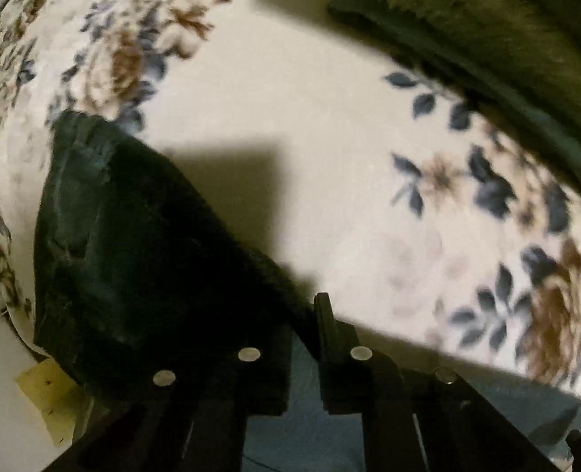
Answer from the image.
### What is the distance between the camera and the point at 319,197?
8.8 inches

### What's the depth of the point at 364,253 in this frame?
8.9 inches

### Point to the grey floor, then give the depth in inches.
Grey floor not visible

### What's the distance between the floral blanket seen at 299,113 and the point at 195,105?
3.9 inches

